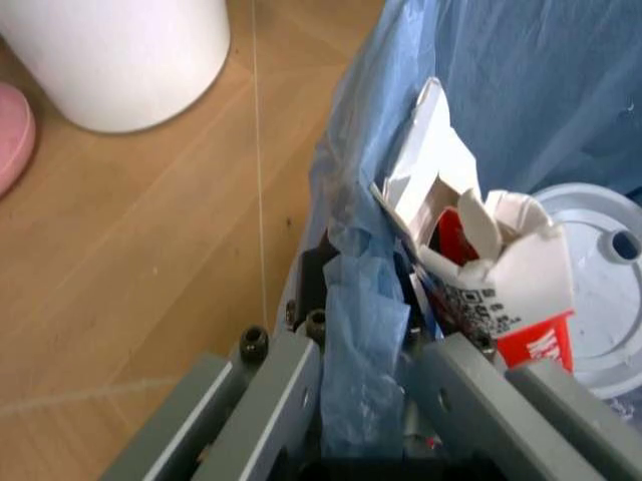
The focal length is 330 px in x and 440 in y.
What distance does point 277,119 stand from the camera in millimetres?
566

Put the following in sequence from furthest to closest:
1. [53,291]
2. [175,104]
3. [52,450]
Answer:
[175,104] → [53,291] → [52,450]

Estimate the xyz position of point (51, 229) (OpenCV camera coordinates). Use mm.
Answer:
(-402, -14, 485)

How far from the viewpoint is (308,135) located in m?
0.553

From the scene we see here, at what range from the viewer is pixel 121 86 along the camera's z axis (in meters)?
0.485

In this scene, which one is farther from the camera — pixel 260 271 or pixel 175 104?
pixel 175 104

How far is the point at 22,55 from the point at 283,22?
0.428m

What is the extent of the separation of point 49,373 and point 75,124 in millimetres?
326

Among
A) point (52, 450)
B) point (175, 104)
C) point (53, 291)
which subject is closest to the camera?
point (52, 450)

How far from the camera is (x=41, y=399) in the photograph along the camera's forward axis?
0.399 meters

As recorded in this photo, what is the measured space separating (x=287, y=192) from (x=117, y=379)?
0.296 m

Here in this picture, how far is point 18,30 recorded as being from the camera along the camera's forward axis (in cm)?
42.5

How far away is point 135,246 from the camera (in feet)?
1.558

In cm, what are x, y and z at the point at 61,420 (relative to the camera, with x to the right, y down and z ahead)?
(-31.1, 16.1, 39.0)

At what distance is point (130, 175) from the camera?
0.521m

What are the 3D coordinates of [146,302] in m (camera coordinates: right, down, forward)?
(-0.236, 0.061, 0.444)

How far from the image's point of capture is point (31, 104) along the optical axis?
573 millimetres

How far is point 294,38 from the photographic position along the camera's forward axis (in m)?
0.645

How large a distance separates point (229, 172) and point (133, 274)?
0.179 metres

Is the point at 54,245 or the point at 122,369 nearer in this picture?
the point at 122,369

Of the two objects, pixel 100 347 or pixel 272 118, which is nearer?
pixel 100 347

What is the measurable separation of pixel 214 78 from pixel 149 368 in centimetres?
38.7

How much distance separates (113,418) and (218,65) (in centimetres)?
45.5
